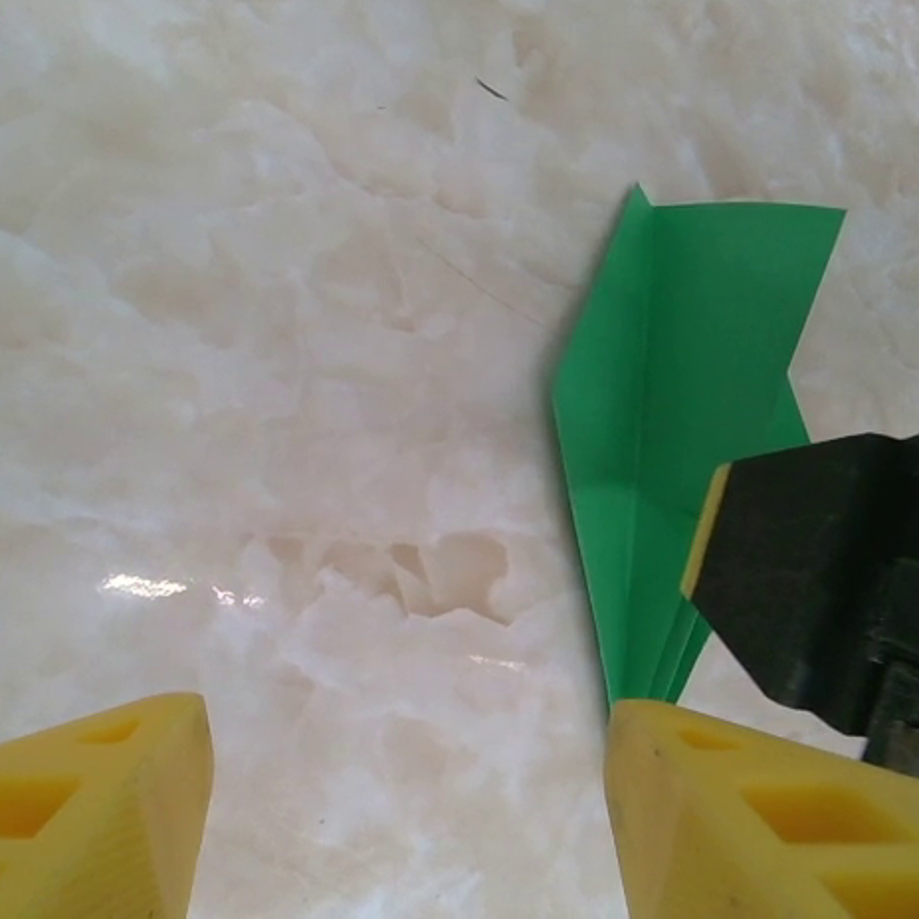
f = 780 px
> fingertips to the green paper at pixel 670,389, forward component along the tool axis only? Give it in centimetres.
17.9 centimeters
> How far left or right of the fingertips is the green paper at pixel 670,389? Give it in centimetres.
right 8.8 centimeters
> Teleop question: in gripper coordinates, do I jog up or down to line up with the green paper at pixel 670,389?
down
